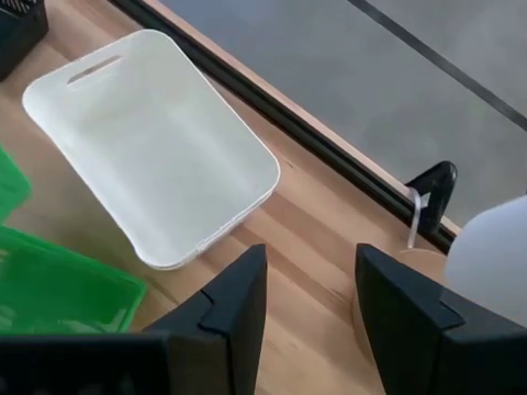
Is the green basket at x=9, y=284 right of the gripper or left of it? left
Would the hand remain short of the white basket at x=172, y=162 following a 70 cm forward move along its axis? no
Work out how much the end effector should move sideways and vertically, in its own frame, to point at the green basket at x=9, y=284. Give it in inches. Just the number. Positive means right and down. (-10, 5)
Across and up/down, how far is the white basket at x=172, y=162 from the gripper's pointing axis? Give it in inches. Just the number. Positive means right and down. (-5, 2)
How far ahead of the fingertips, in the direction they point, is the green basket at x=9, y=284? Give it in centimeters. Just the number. 19
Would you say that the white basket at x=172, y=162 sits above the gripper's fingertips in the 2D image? yes
